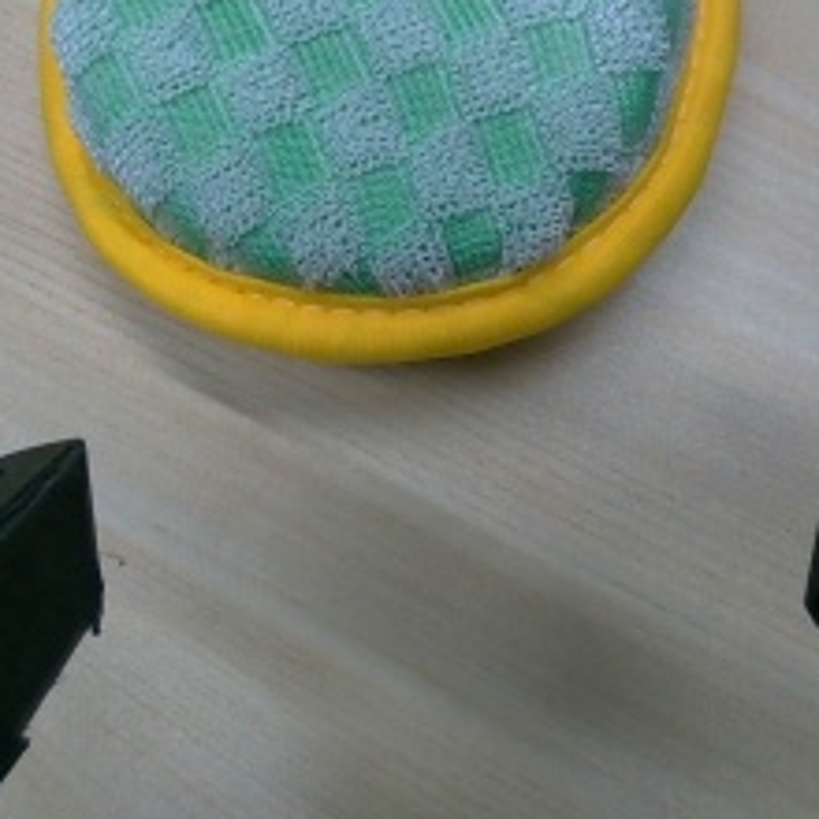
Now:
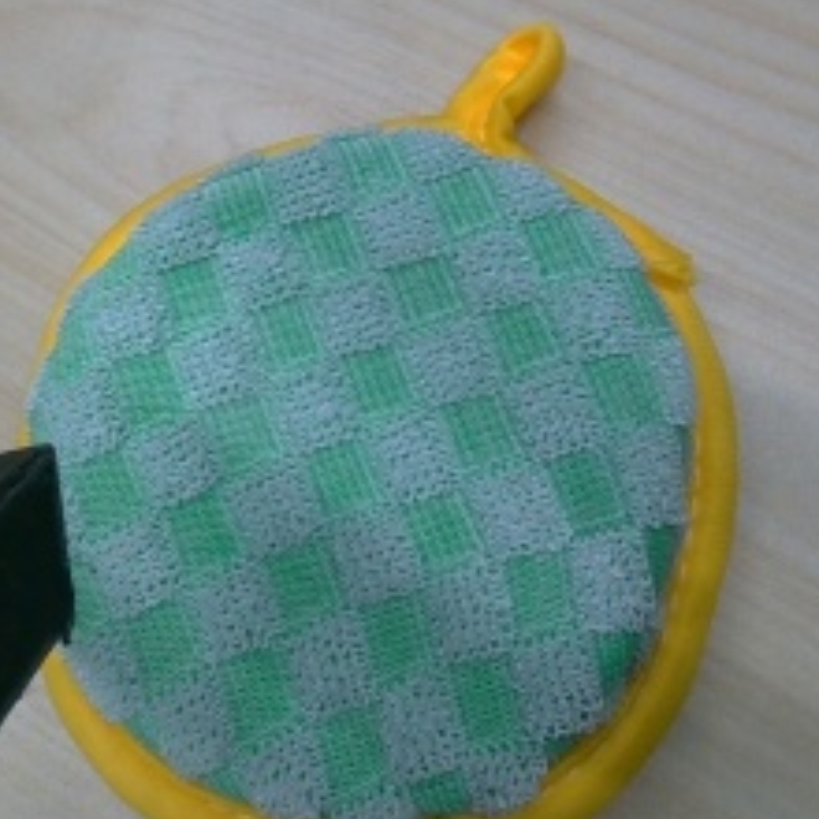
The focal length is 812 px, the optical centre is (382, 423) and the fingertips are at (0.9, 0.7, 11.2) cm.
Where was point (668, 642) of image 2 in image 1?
[678, 139]
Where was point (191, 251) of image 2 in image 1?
out of view
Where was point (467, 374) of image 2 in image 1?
out of view
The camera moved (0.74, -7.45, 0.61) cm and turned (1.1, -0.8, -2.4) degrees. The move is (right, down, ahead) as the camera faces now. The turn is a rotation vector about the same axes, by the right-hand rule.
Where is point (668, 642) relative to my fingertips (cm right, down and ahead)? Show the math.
Same point in image 1: (678, 139)
Lens distortion: small
With the camera's turn undone = (678, 139) rotated by (-1.1, 0.8, 2.4) degrees = (700, 168)
Disparity in y = 168 − 642 = -474 px
Pixels from centre = 168 − 423 = -255 px
Depth = (focal length × move down − pixels from centre × move ahead) / disparity = (812 × (-7.45) − (-255) × 0.61) / (-474) = (-6049.4 − (-155.55)) / (-474) = -5893.85 / (-474) = 12.4 cm
Right of the camera = (x − centre x) × depth / focal length = (668 − 382) × 12.4 / 812 = 4.4 cm
Down from the camera = (y − centre y) × depth / focal length = (642 − 423) × 12.4 / 812 = 3.3 cm
From the fingertips = (right, down, depth) − fingertips = (4.4, 3.3, 12.4) − (0.9, 0.7, 11.2) = (3.5, 2.6, 1.2) cm
Would the fingertips close on that exact spot? no
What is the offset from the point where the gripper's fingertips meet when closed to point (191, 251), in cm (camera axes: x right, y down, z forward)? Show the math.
Same point in image 1: out of view, so can't triangulate
Depth by eye ≈ 12.2 cm
Right of the camera = (x − centre x) × depth / focal length = (191 − 382) × 12.2 / 812 = -2.9 cm
Down from the camera = (y − centre y) × depth / focal length = (251 − 423) × 12.2 / 812 = -2.6 cm
From the fingertips = (right, down, depth) − fingertips = (-2.9, -2.6, 12.2) − (0.9, 0.7, 11.2) = (-3.8, -3.3, 1.0) cm
Would the fingertips close on that exact spot? no
